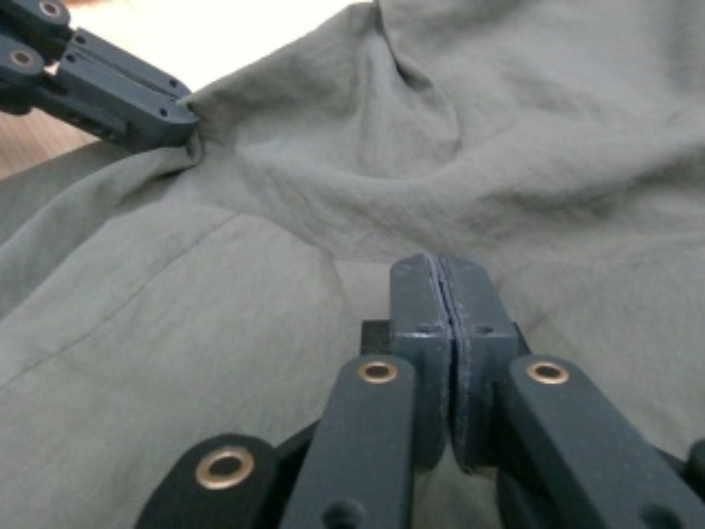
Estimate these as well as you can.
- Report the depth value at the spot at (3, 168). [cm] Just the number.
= 19.0
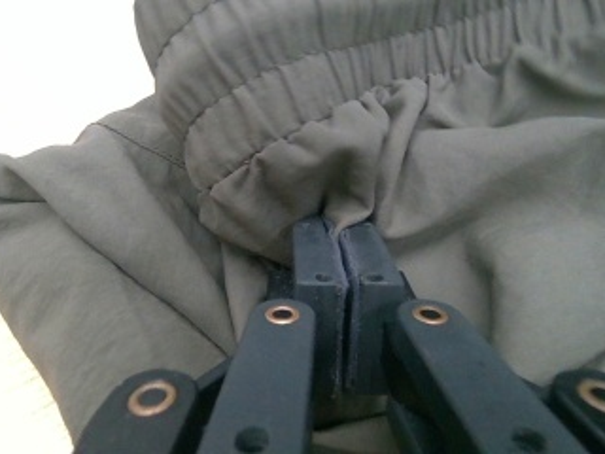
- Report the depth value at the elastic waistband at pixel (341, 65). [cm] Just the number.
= 9.7
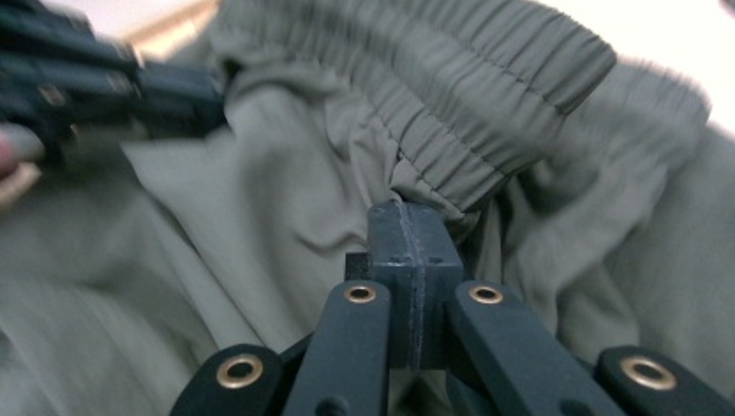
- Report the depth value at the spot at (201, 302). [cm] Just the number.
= 12.3
